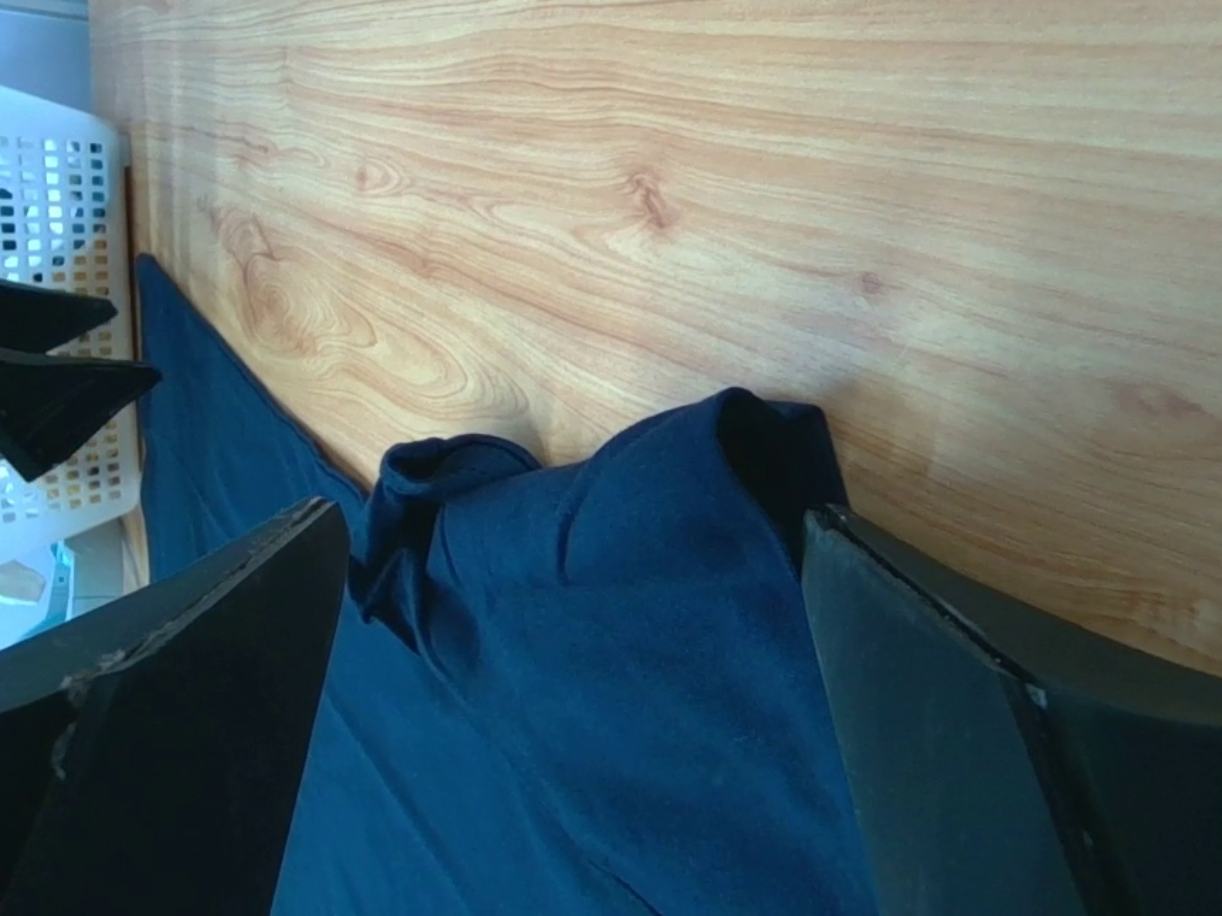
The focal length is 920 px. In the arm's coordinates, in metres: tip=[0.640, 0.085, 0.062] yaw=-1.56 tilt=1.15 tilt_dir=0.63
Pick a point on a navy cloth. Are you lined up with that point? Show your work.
Navy cloth: at (574, 764)
Going straight down, the gripper lands at: (694, 494)
Error right in the picture ~ -0.055 m
Error up in the picture ~ -0.073 m
Picture right, in the arm's axes = (cos(yaw), sin(yaw)) = (cos(-1.56), sin(-1.56)) = (0.011, -1.000)
Picture up, in the arm's axes = (-sin(yaw), cos(yaw)) = (1.000, 0.011)
Move = error right * picture right + error up * picture up = -0.055 * (0.011, -1.000) + (-0.073) * (1.000, 0.011) = (-0.074, 0.054) m
New position = tip + move = (0.640, 0.085) + (-0.074, 0.054) = (0.566, 0.139) m
Distance to move = sqrt((-0.074)**2 + 0.054**2) = 0.092 m
Lined up (within 0.02 m)? 0.092 >= 0.02, so no
